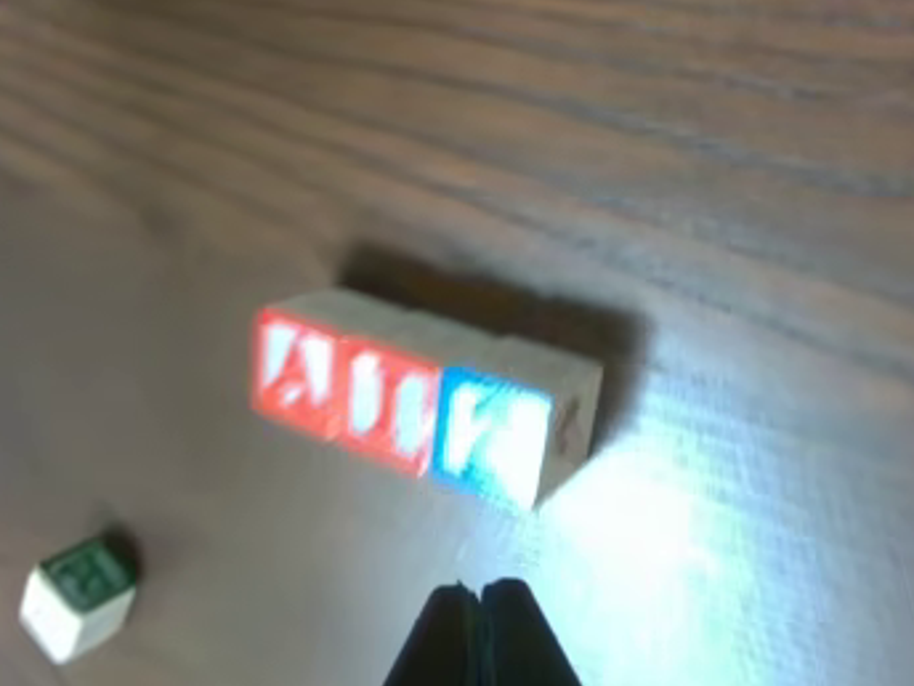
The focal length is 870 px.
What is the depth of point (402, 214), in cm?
24.0
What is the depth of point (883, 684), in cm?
19.8
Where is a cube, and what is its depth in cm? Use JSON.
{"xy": [519, 400], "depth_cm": 19.7}
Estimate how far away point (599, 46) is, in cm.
20.0
